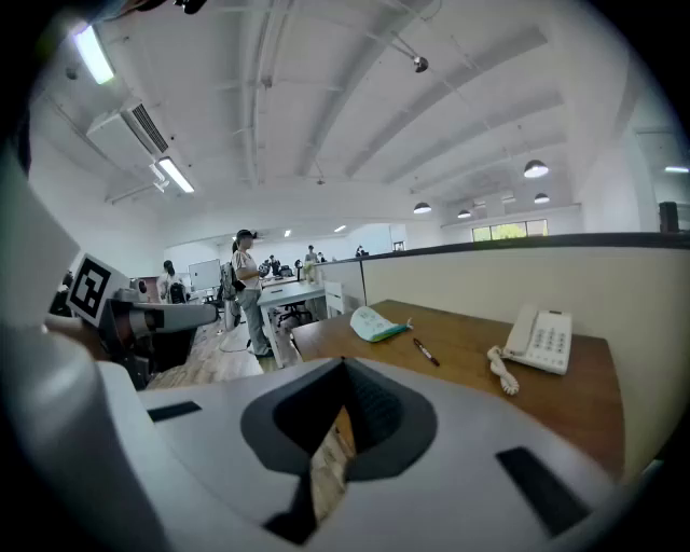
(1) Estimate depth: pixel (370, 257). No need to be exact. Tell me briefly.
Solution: 4 feet or so.
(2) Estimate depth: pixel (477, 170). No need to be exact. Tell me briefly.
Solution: 12 feet or so.
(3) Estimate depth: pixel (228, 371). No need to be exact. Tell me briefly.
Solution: 5 feet or so.
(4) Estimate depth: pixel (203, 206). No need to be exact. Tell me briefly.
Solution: 10 feet or so.
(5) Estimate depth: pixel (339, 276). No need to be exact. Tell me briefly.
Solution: 5 feet or so.
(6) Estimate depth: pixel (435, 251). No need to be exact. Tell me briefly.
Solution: 2 feet or so.
